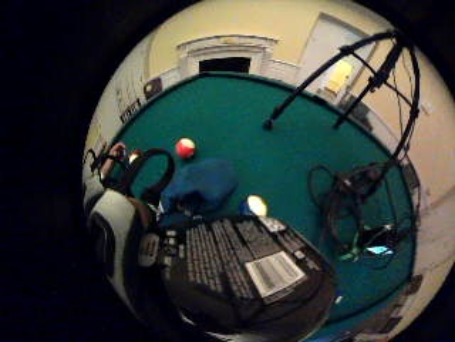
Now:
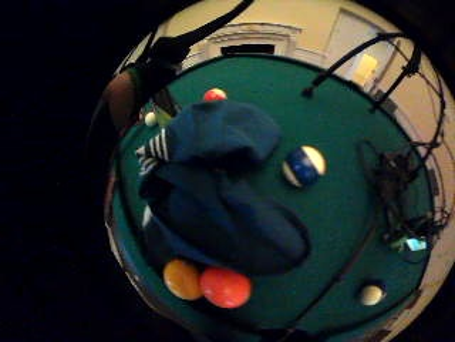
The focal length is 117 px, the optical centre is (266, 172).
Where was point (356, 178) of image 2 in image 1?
[305, 207]
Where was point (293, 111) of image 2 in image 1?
[252, 150]
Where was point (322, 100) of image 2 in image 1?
[283, 129]
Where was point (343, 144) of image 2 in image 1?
[295, 176]
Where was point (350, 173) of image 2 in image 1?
[299, 203]
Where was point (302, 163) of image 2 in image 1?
[246, 210]
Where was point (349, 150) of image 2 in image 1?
[301, 181]
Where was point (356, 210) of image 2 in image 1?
[303, 233]
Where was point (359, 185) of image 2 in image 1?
[307, 213]
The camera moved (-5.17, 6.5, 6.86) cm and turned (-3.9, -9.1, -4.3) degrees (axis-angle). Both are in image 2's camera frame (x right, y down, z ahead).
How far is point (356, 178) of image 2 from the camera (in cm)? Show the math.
In image 1: (305, 207)
Lens distortion: too large to triangulate
Estimated depth ≈ 19.5 cm
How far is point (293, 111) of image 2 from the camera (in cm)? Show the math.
In image 1: (252, 150)
Lens distortion: too large to triangulate
Estimated depth ≈ 26.7 cm
